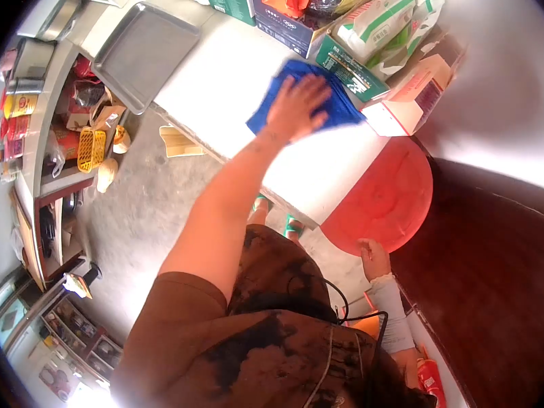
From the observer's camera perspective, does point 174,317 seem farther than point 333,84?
No

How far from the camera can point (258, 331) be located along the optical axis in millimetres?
199

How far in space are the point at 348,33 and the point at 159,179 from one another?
1303 mm

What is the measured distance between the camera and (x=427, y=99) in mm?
311

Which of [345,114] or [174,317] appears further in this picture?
[345,114]

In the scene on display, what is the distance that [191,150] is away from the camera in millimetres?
1153

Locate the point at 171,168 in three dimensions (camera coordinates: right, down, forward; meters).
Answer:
(-0.632, -0.218, 1.196)

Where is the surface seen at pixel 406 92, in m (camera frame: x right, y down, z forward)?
(0.230, -0.196, 0.270)

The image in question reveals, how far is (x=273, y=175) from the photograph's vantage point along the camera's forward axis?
49.8cm

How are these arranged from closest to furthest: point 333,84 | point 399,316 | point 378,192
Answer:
point 399,316 → point 333,84 → point 378,192

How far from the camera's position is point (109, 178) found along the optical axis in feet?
3.690

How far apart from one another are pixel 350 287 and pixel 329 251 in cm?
33.5

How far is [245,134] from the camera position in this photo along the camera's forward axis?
0.486m

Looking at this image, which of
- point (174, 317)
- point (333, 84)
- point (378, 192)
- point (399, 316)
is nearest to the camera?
point (174, 317)

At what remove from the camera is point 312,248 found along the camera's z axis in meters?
1.322

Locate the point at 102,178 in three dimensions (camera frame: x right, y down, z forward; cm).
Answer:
(-122.0, -17.8, 112.6)

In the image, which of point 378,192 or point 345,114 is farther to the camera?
point 378,192

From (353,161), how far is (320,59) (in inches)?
10.33

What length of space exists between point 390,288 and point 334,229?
1.232 feet

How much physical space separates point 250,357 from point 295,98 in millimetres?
476

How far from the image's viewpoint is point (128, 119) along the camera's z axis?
42.42 inches

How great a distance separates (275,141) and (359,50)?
25.1cm

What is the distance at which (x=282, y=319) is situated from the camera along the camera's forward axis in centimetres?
23.7
